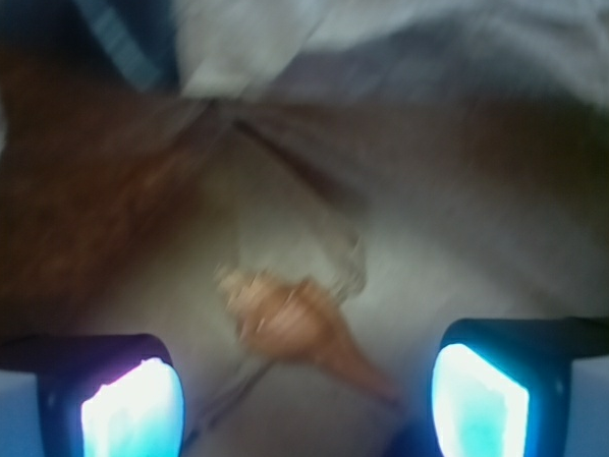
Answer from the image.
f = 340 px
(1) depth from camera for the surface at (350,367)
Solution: Approx. 12.5 cm
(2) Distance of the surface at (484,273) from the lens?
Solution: Approx. 12.7 cm
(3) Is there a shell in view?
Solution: Yes
